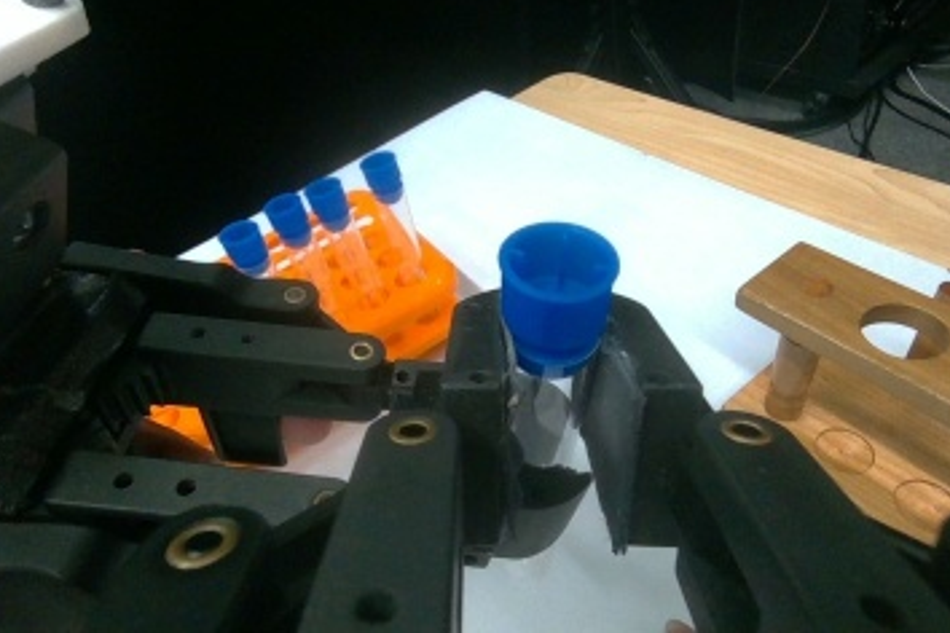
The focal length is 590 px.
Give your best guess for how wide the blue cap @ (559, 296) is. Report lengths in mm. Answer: 12
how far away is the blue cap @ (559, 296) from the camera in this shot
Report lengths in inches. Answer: 2.6
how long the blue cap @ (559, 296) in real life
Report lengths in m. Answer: 0.020
